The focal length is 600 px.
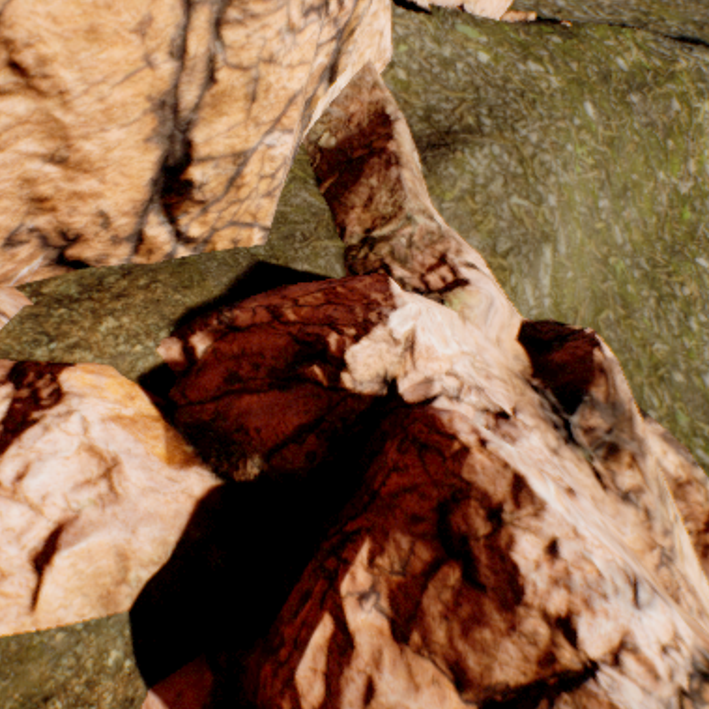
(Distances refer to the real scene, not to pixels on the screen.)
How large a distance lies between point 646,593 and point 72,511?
38.8 ft

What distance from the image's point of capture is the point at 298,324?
53.5ft

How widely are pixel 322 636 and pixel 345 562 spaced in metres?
1.42

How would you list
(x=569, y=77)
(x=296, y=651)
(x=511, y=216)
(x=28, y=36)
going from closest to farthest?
(x=28, y=36) → (x=296, y=651) → (x=511, y=216) → (x=569, y=77)

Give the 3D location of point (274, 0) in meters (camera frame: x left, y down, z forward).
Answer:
(1.77, -7.73, 12.22)

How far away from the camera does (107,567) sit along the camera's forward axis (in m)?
12.4

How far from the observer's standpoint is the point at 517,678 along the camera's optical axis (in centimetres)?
1170

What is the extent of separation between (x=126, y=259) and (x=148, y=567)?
28.8 ft

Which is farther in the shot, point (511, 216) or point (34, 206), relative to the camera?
point (511, 216)

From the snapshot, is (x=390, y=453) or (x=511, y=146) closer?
(x=390, y=453)

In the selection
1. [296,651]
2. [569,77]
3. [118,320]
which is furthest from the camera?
[569,77]

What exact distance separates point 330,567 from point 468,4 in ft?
113

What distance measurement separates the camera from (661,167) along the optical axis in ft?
121

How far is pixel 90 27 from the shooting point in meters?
10.2

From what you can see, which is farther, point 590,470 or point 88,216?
point 590,470

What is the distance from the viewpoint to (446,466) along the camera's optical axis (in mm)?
12628

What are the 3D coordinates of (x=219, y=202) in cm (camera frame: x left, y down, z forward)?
(404, -455, 1719)

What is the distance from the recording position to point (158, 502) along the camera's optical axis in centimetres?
1346

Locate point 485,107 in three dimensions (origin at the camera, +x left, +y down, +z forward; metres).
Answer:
(-6.37, -12.24, 28.72)

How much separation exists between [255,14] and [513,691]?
14.3 m

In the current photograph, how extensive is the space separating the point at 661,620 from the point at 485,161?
1938 centimetres

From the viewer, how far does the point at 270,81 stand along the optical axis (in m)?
14.3

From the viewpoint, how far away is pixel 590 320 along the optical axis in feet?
92.7
